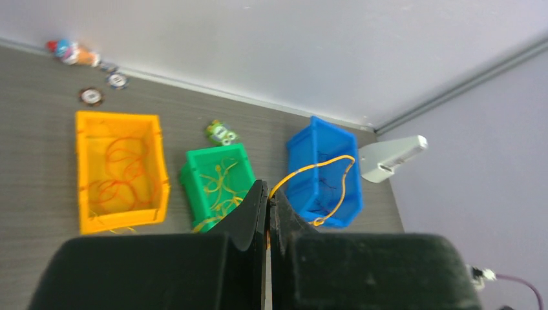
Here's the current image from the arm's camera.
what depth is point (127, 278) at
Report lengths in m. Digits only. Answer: 0.031
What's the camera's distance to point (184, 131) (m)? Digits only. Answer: 0.597
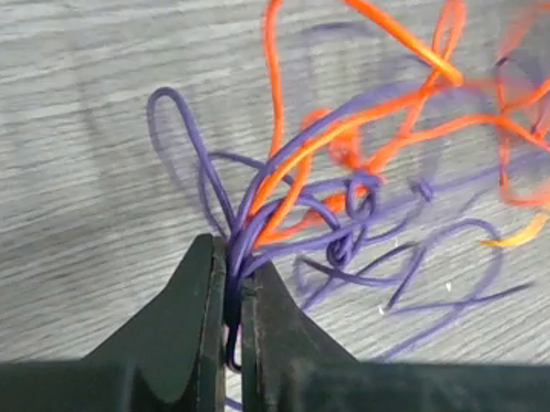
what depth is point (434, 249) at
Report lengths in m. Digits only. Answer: 0.247
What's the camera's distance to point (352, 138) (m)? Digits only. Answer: 0.220
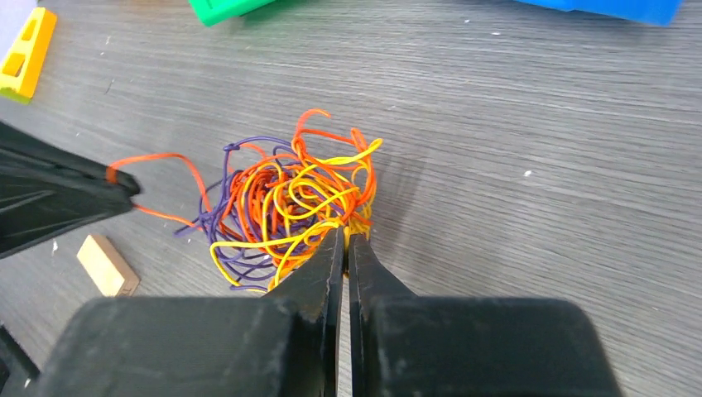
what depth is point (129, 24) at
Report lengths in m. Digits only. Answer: 0.409
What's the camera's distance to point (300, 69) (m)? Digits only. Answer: 0.279
